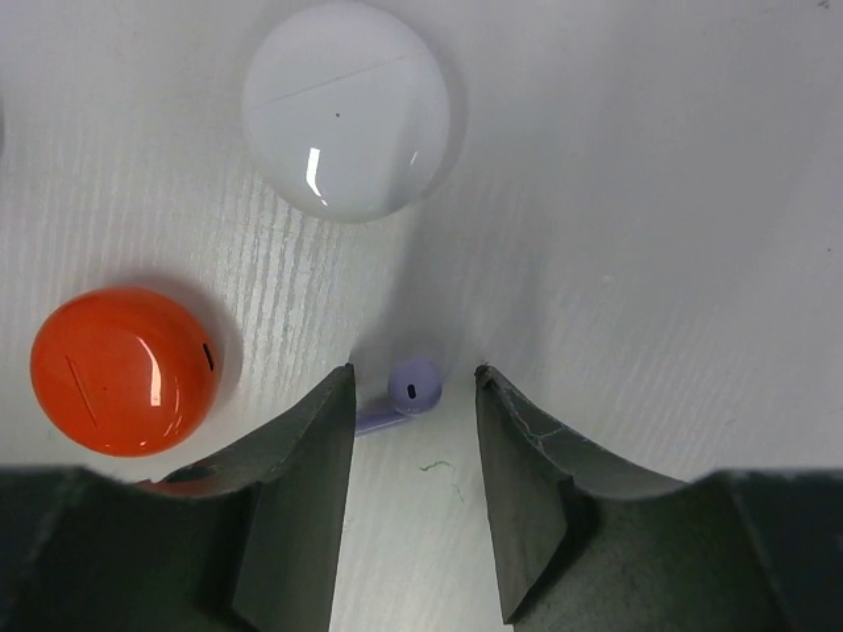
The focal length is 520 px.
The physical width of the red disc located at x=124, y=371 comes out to 4.7 cm.
